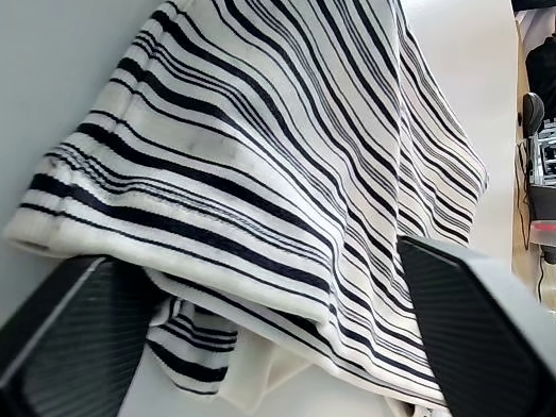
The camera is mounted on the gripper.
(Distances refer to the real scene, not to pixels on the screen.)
point (253, 114) → point (374, 13) length = 7.7 cm
depth at point (374, 13) = 13.7 cm
point (341, 74) range from camera = 13.7 cm
d(point (283, 316), point (285, 15)) = 10.1 cm
depth of point (110, 166) = 8.2 cm
